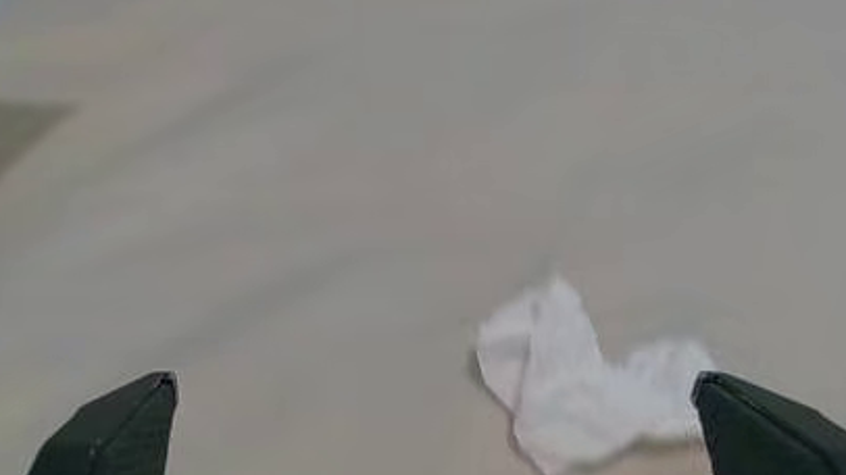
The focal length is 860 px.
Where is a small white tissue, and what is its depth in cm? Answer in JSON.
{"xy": [582, 407], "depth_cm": 21.4}
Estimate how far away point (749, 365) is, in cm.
23.5
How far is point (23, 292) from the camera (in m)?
0.284
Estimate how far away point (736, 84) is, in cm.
39.4
